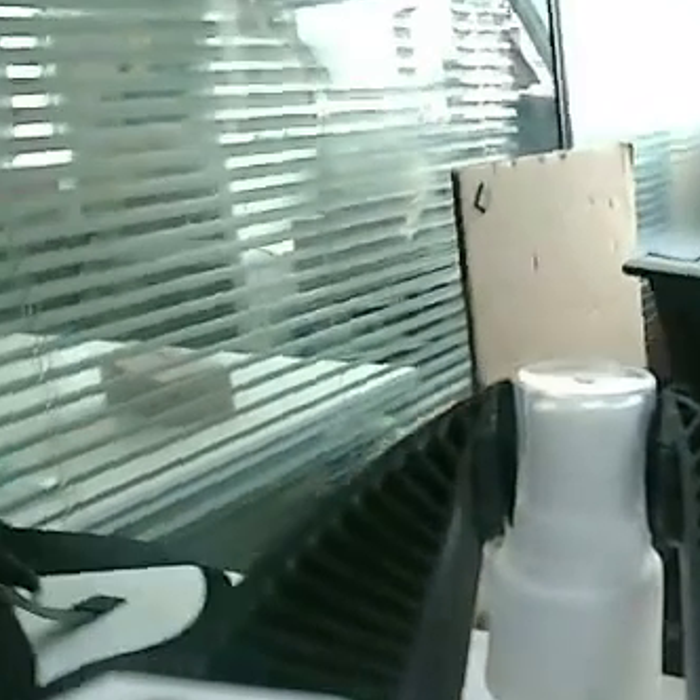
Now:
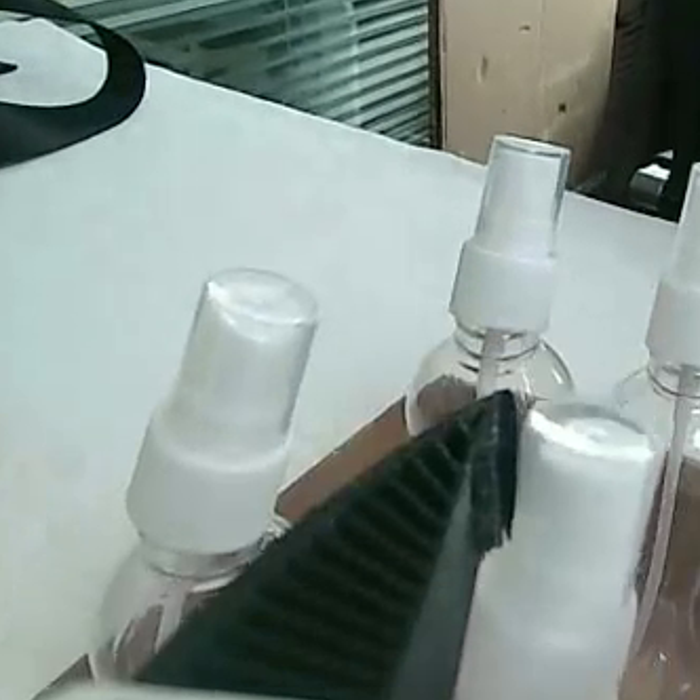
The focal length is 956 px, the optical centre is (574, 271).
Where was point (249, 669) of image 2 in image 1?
on the gripper
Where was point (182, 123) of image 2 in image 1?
hidden
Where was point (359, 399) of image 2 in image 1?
out of view
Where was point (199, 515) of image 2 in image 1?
out of view
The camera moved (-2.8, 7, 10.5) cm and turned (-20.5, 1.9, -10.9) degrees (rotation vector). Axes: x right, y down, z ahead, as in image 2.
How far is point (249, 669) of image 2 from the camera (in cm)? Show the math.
In image 1: it moves with the camera, so can't triangulate
Depth by eye ≈ 8.4 cm
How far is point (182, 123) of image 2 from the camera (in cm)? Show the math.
In image 1: hidden, so can't triangulate
Depth by eye ≈ 57.5 cm
